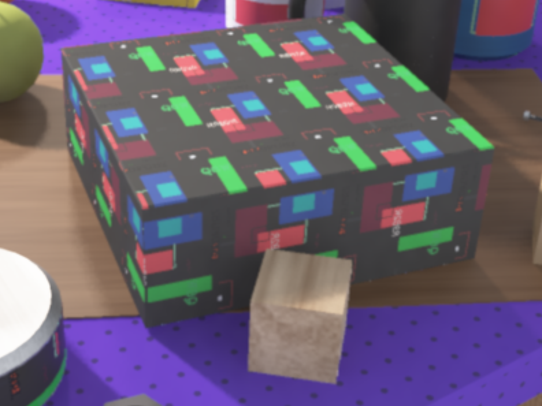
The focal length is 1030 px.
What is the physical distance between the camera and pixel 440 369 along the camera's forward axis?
42.2cm

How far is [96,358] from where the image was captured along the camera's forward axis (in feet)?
1.373

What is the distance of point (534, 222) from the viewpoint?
0.503 m

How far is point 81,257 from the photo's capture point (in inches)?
18.64

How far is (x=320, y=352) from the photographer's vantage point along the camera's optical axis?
40.5 cm

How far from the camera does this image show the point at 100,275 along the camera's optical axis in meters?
0.463

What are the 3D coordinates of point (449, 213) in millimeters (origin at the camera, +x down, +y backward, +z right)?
(5, -463, 80)

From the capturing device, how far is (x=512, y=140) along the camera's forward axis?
1.917 feet

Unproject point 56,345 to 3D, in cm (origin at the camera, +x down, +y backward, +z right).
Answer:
(5.4, -38.8, -8.1)

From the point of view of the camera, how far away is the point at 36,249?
477mm

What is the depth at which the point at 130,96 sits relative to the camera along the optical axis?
1.565 feet
